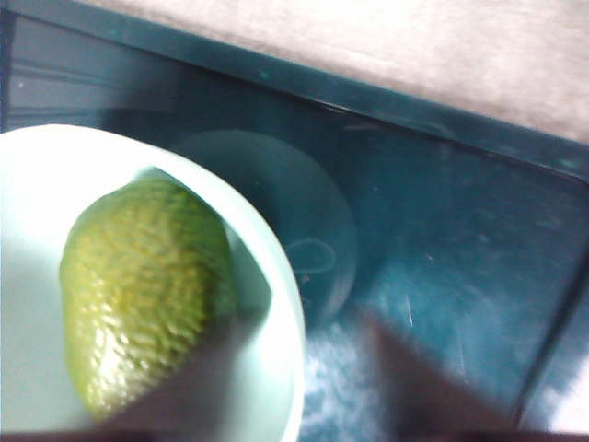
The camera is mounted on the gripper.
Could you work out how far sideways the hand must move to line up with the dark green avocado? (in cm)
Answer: 4.3 centimetres left
